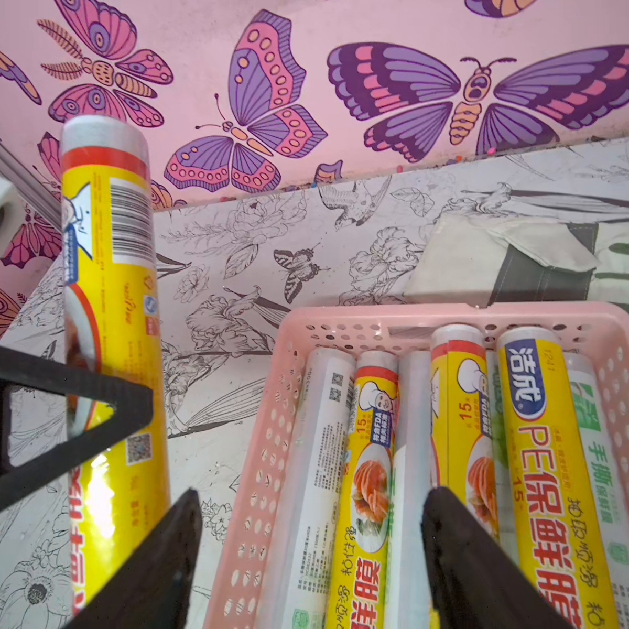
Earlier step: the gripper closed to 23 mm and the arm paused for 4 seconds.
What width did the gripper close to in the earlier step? The gripper closed to 23 mm.
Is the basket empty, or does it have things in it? The basket has several rolls in it.
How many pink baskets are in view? There is one pink basket.
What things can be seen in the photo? Basket, yellow and white rolls, black gripper parts, beige and grey fabric, butterfly-patterned backdrop, floral-patterned surface
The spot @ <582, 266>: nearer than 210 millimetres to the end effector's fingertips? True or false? false
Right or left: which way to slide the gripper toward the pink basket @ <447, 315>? I'd say right.
